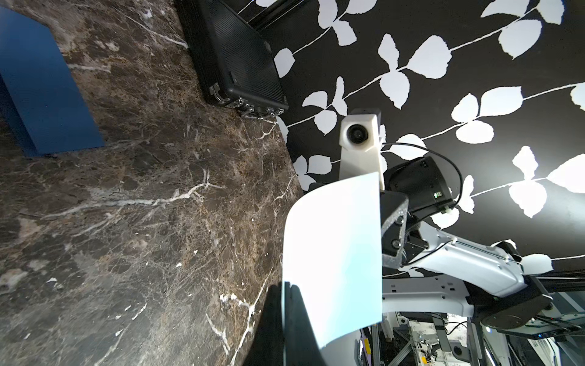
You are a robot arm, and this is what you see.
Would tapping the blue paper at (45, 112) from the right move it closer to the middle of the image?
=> no
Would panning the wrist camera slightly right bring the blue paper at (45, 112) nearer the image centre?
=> no
